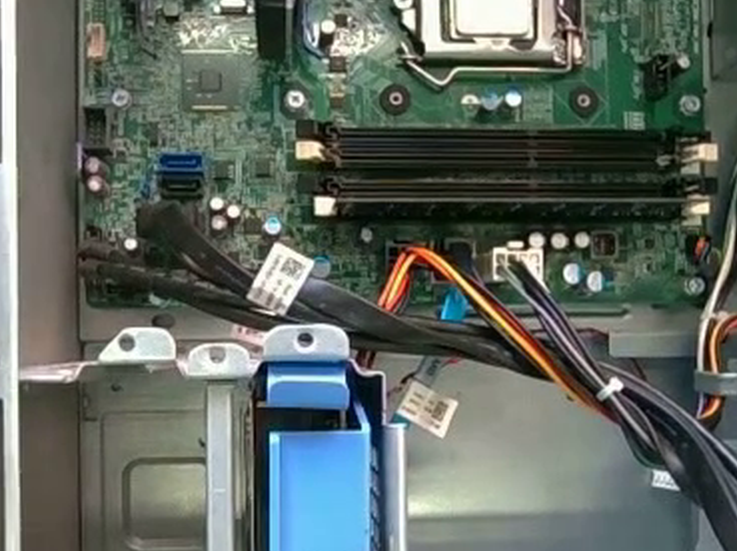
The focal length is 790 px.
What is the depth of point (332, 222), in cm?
30.1
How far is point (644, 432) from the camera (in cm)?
25.0
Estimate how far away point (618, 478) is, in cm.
32.7
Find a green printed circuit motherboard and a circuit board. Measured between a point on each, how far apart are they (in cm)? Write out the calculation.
Green printed circuit motherboard: pixel (360, 52), depth ~ 30.5 cm
Circuit board: pixel (178, 78), depth ~ 30.0 cm
Offset across the image ~ 7.0 cm
Depth offset = 30.5 - 30.0 = 0.5 cm
Total distance = sqrt(offset across the image**2 + depth offset**2) = sqrt(7.0**2 + 0.5**2) = 7.0 cm
